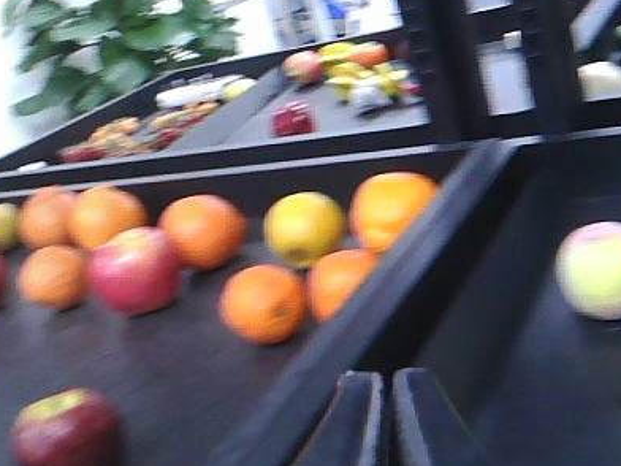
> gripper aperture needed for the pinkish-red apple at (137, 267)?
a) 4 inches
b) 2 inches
a
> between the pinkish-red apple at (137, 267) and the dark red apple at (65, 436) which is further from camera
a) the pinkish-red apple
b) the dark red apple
a
